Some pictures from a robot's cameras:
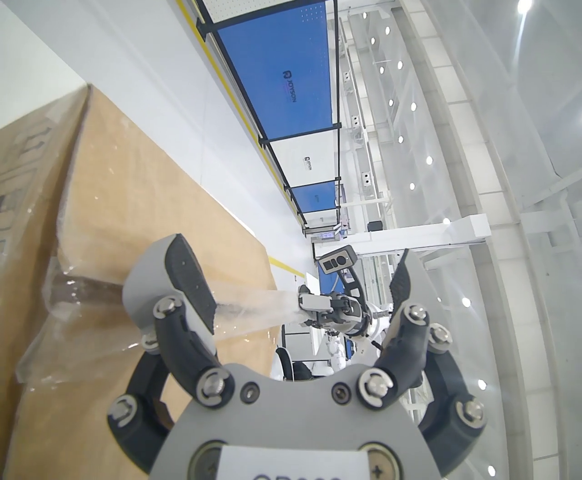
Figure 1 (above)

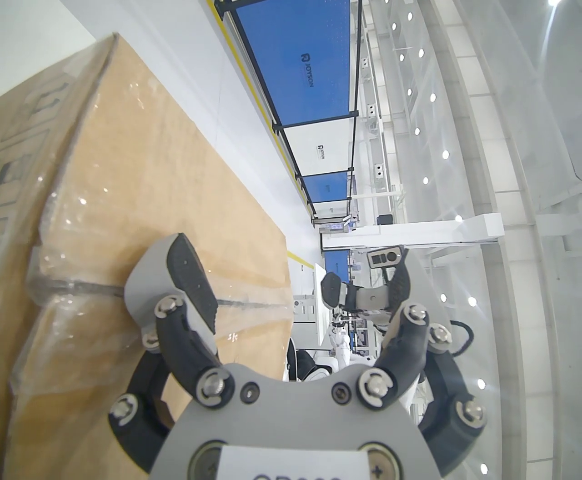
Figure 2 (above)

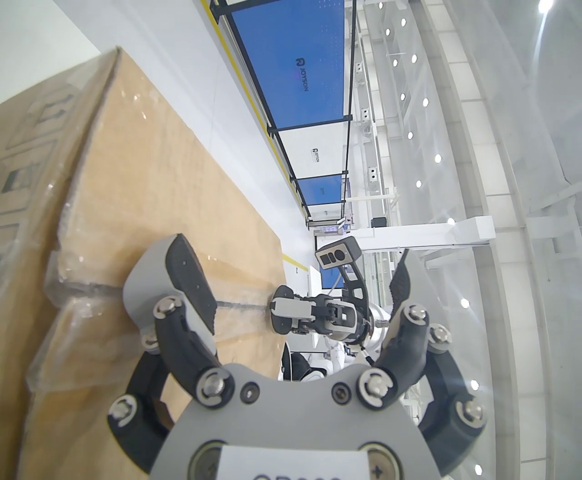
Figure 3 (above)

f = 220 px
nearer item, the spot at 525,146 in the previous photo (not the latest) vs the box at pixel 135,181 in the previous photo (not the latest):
the box at pixel 135,181 in the previous photo (not the latest)
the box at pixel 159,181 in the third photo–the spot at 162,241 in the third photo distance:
0.04 metres
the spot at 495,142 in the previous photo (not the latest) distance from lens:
4.39 metres
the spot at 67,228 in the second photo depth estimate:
0.07 metres
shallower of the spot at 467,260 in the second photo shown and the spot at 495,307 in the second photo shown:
the spot at 495,307 in the second photo shown
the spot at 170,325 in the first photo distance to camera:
0.07 metres
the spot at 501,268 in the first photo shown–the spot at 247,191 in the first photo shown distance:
5.18 metres
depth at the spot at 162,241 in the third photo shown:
0.10 metres
